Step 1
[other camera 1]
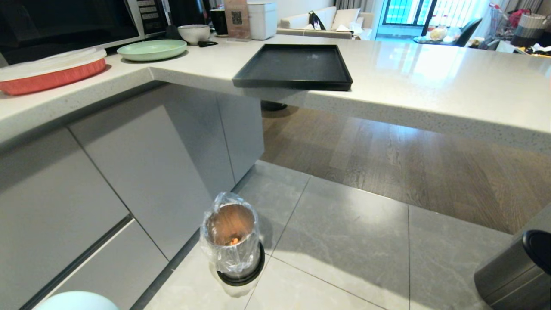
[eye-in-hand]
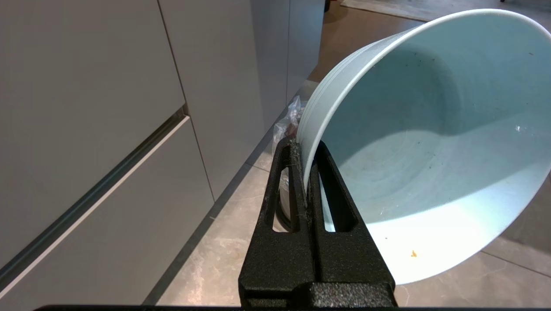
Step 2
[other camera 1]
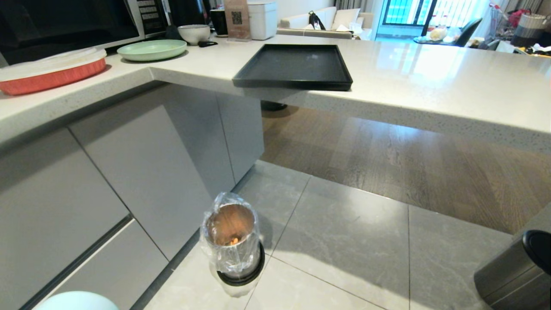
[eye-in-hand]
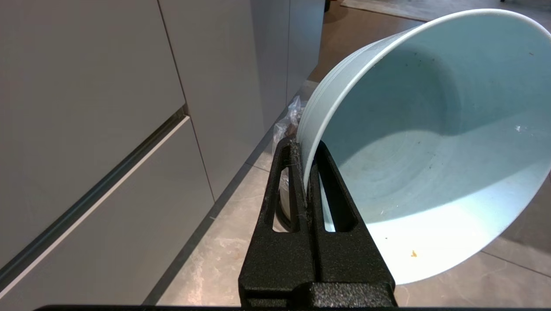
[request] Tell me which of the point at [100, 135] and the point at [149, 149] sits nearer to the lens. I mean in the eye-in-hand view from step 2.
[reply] The point at [100, 135]
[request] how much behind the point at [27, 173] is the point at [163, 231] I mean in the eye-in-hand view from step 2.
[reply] 0.277 metres
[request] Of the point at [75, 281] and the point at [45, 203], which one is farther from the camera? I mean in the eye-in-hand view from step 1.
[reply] The point at [75, 281]
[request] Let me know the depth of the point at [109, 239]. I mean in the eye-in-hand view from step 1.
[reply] 0.468 metres
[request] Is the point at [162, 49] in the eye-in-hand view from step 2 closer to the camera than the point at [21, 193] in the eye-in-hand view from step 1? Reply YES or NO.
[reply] NO
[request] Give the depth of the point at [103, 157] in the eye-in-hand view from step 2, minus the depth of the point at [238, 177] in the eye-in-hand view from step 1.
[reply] -0.584 metres
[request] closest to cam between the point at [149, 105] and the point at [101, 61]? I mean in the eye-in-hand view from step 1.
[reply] The point at [101, 61]
